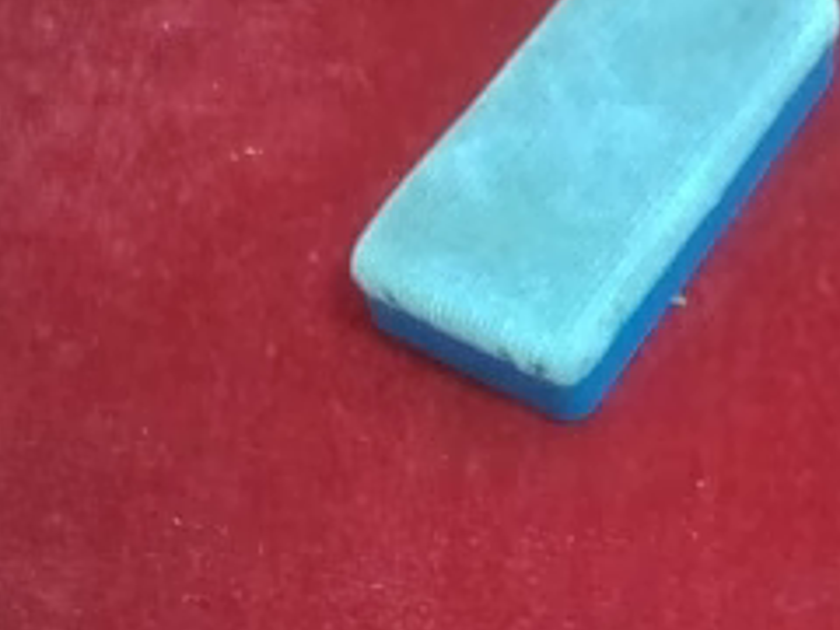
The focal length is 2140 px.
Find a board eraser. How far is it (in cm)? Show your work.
Location: (603, 159)
Edges: (496, 74), (716, 236)
Size in the image = √((716 - 496)² + (236 - 74)²) = 273 px
Physical size ≈ 5.7 cm
Depth = focal length × physical size / size in the image = 2140 × 5.7 / 273 = 44.7 cm
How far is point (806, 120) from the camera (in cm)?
47.1
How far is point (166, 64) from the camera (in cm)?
49.3
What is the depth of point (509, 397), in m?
0.435
